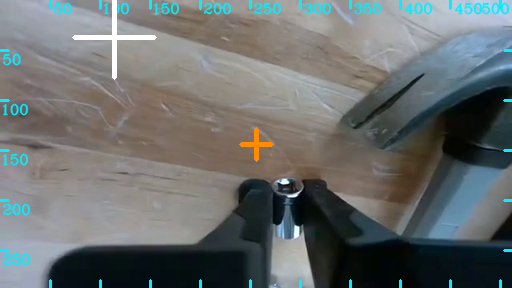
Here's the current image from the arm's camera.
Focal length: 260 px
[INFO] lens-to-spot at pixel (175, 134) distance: 8.6 centimeters
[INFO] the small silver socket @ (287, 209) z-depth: 10.1 centimeters
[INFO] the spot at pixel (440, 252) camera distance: 3.5 centimeters
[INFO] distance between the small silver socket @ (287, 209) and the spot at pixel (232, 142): 3.5 centimeters
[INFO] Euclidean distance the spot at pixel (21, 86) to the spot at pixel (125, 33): 3.3 centimeters
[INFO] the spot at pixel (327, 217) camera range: 7.4 centimeters
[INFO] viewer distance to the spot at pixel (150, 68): 7.6 centimeters
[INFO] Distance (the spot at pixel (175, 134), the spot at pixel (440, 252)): 7.6 centimeters
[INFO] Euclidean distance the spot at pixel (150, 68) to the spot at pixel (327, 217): 6.7 centimeters
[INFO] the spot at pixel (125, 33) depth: 7.1 centimeters
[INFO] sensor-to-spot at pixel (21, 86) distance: 7.3 centimeters
